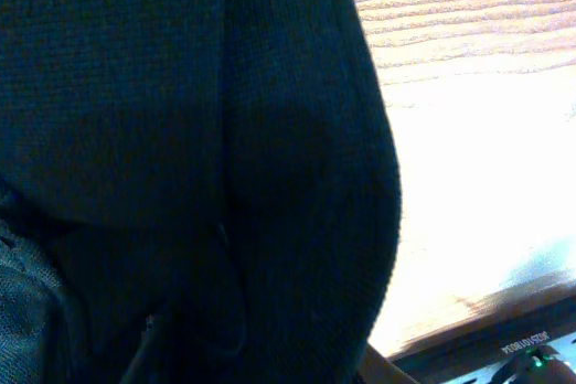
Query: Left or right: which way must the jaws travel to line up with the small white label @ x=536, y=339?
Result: right
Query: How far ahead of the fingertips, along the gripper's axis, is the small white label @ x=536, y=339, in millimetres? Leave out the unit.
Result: 136
